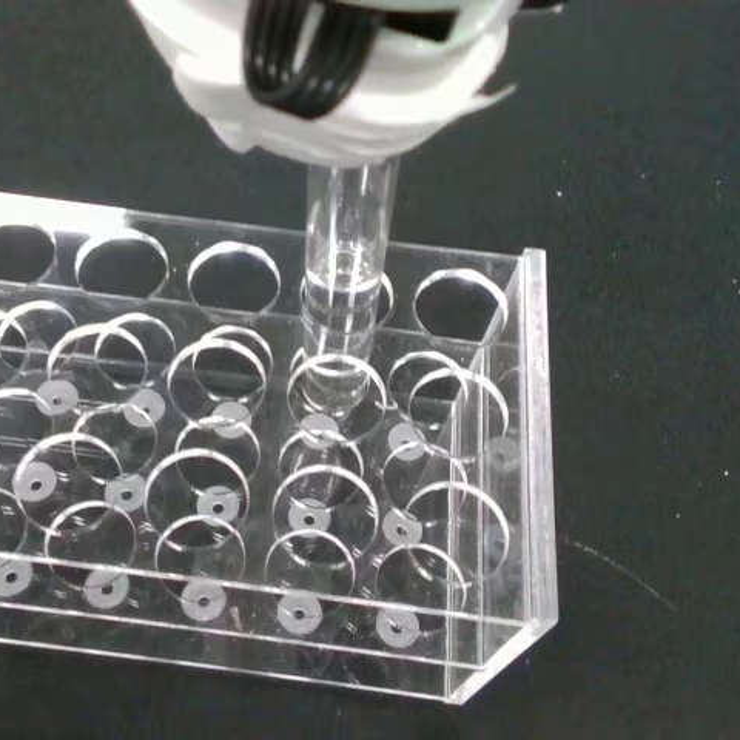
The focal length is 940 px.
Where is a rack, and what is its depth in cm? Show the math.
Pixel: (156, 449)
Edges: (134, 658), (183, 220)
Span in the image = sqrt((183 - 134)^2 + (658 - 220)^2) = 441 px
Physical span ≈ 10.5 cm
Distance from the camera = focal length * physical span / span in the image = 940 * 10.5 / 441 = 22.4 cm
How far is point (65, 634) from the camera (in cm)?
22.7
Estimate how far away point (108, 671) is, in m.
0.223
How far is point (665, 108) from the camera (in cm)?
32.6
